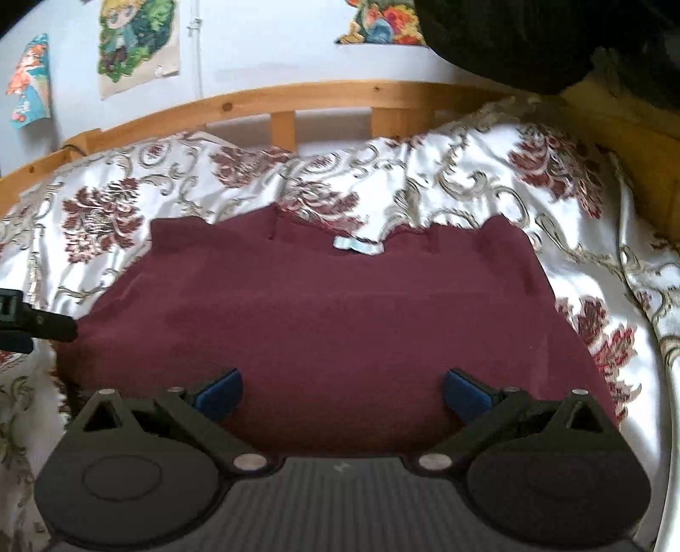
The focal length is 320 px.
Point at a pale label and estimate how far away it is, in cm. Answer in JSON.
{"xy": [357, 245], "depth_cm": 33.0}
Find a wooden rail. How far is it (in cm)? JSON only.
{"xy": [281, 100], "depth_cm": 49.9}
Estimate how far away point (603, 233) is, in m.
0.259
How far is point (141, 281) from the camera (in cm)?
26.2
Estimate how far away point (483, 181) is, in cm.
34.3
